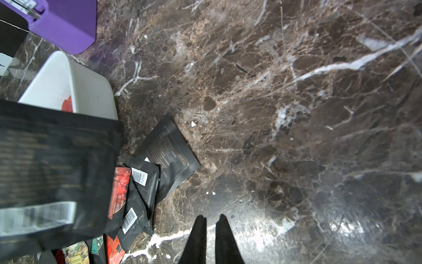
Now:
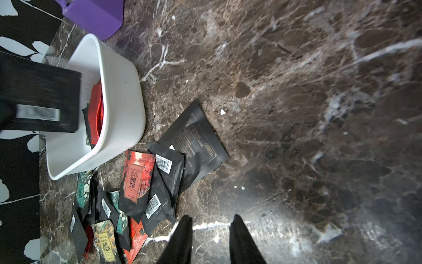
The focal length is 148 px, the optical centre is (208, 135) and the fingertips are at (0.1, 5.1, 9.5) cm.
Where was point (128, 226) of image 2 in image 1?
[103, 245]
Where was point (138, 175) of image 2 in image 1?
[113, 189]
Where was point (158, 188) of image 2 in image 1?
[134, 201]
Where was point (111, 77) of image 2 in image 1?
[82, 93]
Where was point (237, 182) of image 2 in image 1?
[208, 188]
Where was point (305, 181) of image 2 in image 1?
[264, 182]
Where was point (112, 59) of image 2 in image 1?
[84, 75]
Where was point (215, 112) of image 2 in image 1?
[186, 124]
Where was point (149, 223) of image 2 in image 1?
[126, 238]
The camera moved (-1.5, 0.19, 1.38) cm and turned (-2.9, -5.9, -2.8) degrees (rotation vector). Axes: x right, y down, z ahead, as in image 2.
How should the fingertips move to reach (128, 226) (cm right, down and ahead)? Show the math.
In image 1: (103, 245)
Lens distortion: small
Without the rotation = (103, 245) rotated by (2.9, 5.9, 2.8) degrees = (123, 223)
Parallax in x = 123 − 128 = -5 px, too small to triangulate
Estimated depth ≈ 23.4 cm
Right of the camera ≈ -12.7 cm
Down from the camera ≈ 13.4 cm
From the fingertips = (right, down, depth) − fingertips = (-12.7, 13.4, 23.4) − (0.1, 5.1, 9.5) = (-12.8, 8.3, 13.9) cm
Between the fingers? no
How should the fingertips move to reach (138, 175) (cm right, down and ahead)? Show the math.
In image 1: (113, 189)
Lens distortion: small
Without the rotation = (113, 189) rotated by (2.9, 5.9, 2.8) degrees = (132, 174)
Parallax in x = 132 − 138 = -6 px, too small to triangulate
Estimated depth ≈ 22.1 cm
Right of the camera ≈ -10.4 cm
Down from the camera ≈ 5.5 cm
From the fingertips = (right, down, depth) − fingertips = (-10.4, 5.5, 22.1) − (0.1, 5.1, 9.5) = (-10.5, 0.4, 12.6) cm
Between the fingers? no
